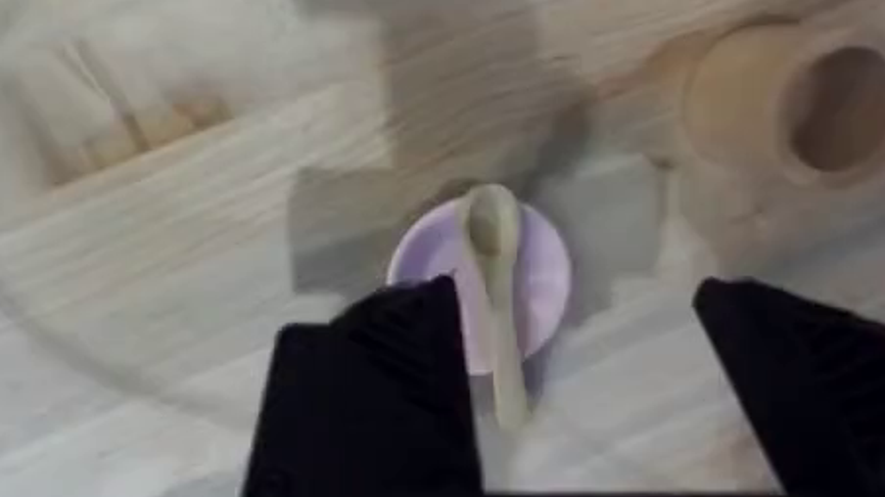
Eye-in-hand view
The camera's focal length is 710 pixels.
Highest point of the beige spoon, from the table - 1.9 cm
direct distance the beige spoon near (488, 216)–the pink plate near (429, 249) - 2.8 cm
